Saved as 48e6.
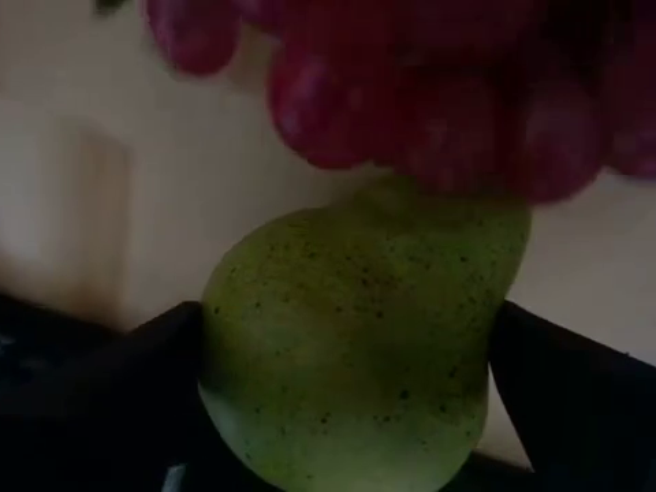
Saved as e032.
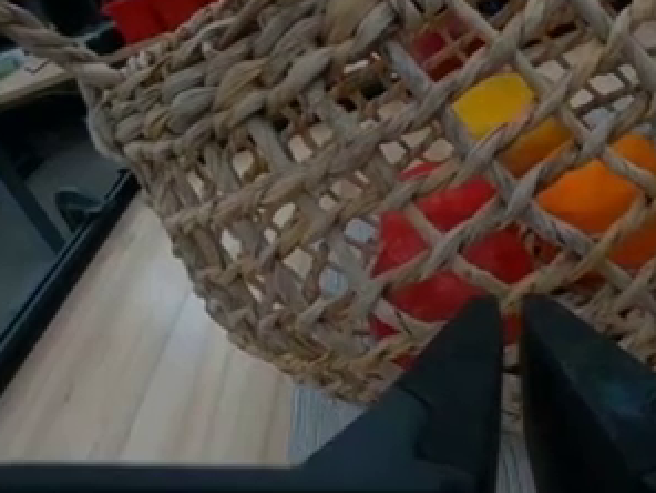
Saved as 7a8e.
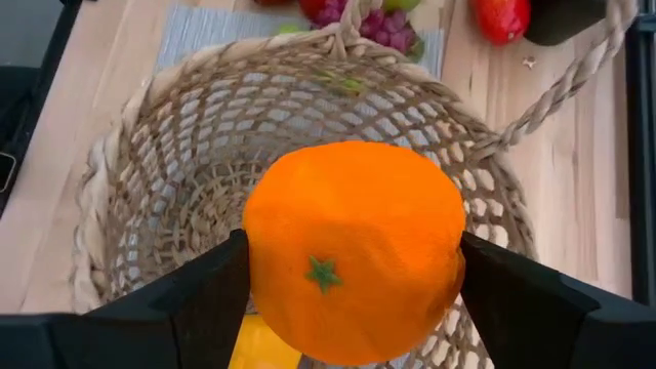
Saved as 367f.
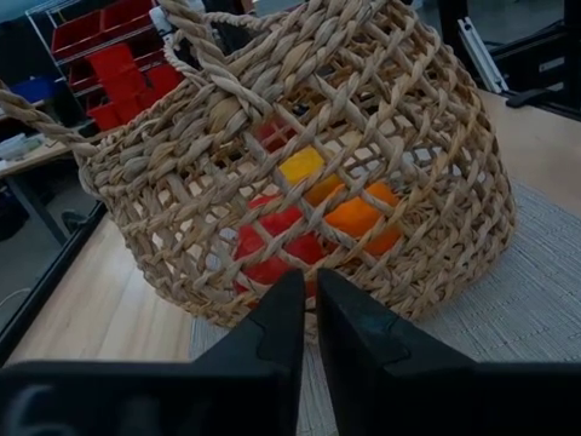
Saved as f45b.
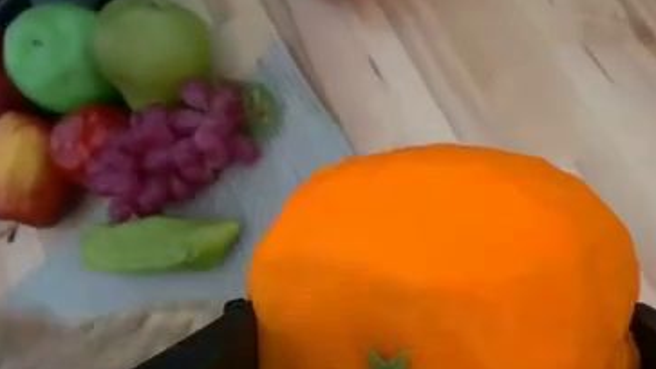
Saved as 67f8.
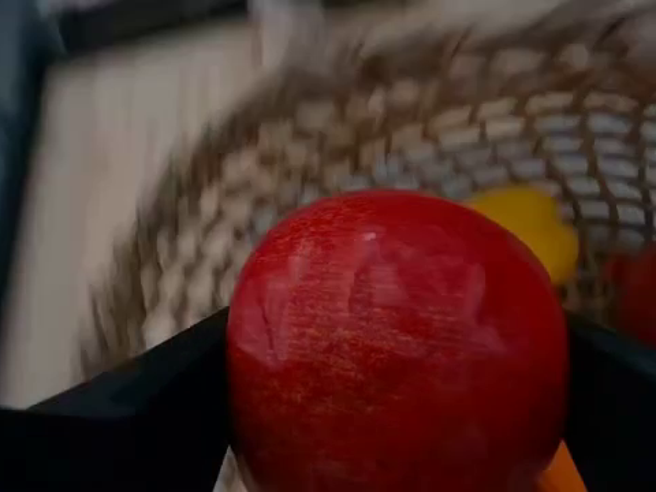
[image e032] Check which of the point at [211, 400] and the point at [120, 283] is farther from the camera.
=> the point at [120, 283]
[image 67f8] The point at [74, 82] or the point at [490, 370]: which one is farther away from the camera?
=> the point at [74, 82]
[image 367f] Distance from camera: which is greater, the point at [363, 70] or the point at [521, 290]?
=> the point at [521, 290]
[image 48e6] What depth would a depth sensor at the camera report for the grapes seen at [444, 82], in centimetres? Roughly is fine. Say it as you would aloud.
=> seven centimetres
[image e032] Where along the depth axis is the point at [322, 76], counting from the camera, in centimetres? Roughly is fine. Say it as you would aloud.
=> twenty centimetres
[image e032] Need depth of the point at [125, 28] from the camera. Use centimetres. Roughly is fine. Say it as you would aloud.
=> two hundred nineteen centimetres
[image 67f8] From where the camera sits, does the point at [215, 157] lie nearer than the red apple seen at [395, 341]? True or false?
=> false
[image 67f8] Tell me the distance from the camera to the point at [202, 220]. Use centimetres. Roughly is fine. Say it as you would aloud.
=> twenty-one centimetres
